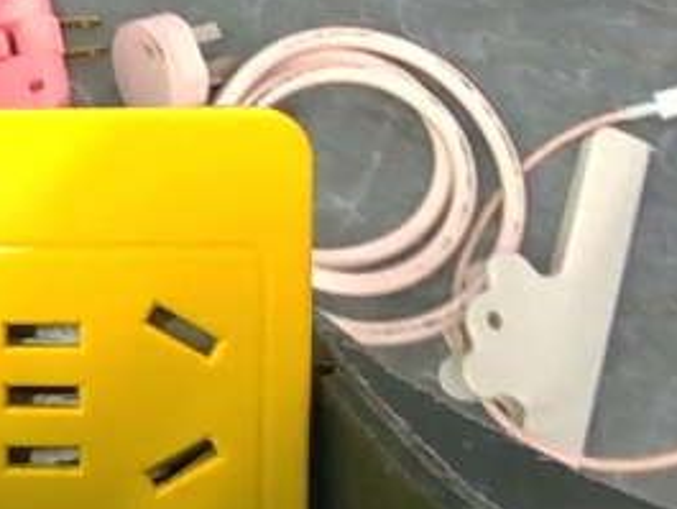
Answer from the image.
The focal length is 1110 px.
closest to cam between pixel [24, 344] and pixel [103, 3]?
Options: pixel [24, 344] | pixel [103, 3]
pixel [24, 344]
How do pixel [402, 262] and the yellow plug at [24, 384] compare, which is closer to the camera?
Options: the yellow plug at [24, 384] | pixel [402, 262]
the yellow plug at [24, 384]
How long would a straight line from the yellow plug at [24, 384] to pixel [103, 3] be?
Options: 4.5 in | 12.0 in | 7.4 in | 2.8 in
12.0 in
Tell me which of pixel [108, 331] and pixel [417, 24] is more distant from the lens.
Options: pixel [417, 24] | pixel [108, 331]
pixel [417, 24]
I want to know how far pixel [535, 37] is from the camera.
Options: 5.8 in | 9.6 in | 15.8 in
15.8 in
